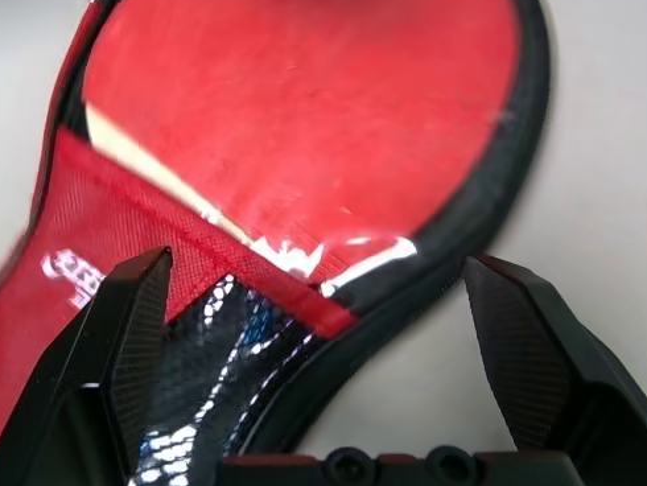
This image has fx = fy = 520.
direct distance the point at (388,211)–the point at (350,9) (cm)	8.9
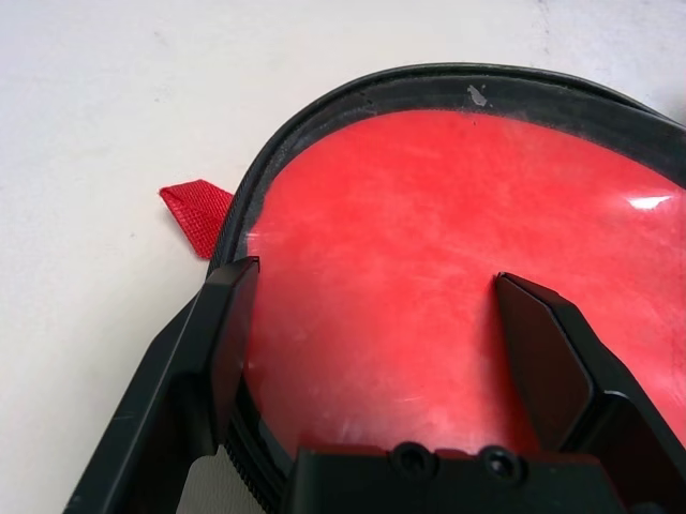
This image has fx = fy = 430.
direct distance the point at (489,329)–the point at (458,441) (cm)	3.3
